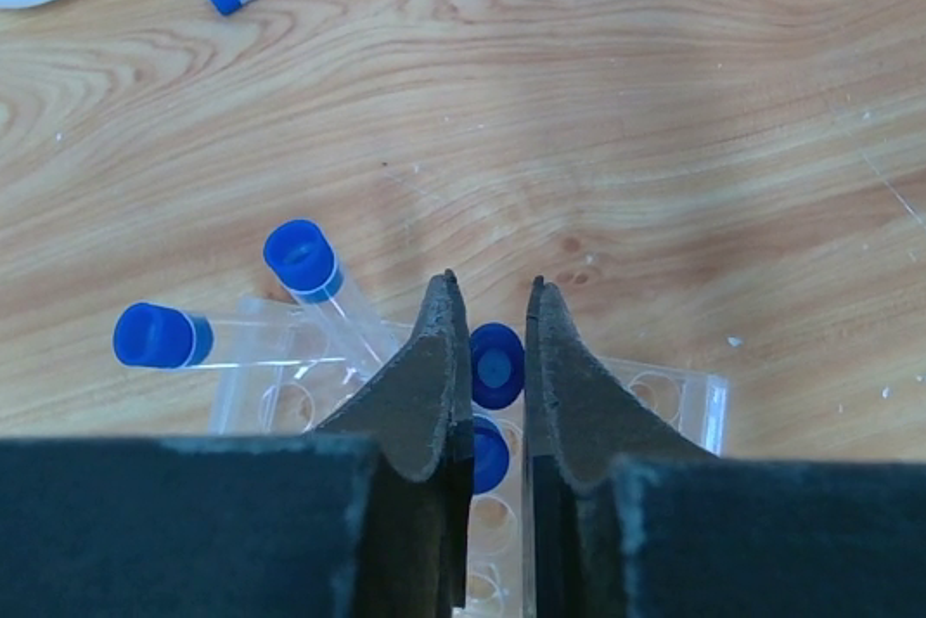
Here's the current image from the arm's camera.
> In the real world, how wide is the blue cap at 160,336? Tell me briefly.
The width of the blue cap at 160,336 is 0.5 inches.
